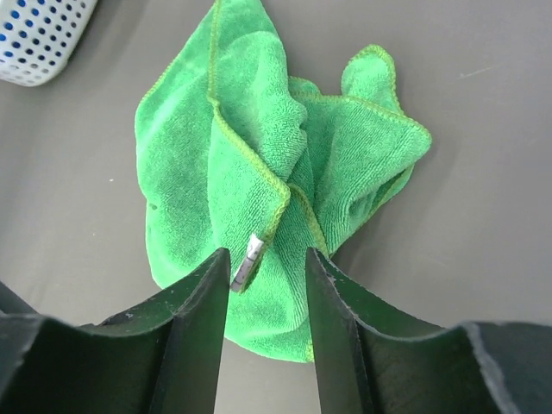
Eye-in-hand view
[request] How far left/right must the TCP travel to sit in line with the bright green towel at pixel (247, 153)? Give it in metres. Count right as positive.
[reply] -0.010
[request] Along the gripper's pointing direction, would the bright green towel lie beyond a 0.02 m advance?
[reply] Yes
